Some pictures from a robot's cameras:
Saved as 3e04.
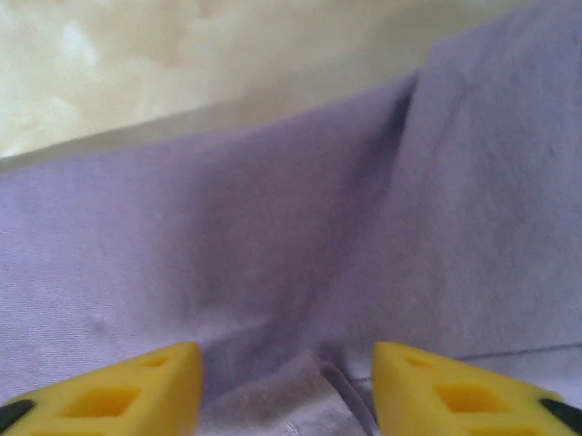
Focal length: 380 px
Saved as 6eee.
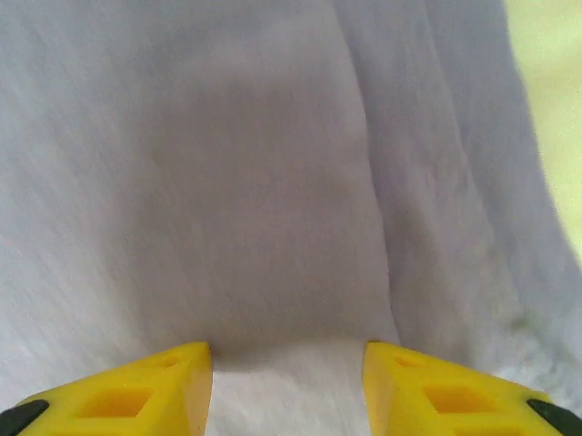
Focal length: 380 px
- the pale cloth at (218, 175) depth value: 89 millimetres
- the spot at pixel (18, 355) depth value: 101 millimetres
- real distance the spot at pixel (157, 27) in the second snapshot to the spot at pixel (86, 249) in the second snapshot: 56 millimetres
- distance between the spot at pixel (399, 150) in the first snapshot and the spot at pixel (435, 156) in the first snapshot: 10 millimetres
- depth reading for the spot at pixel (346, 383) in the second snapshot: 100 millimetres
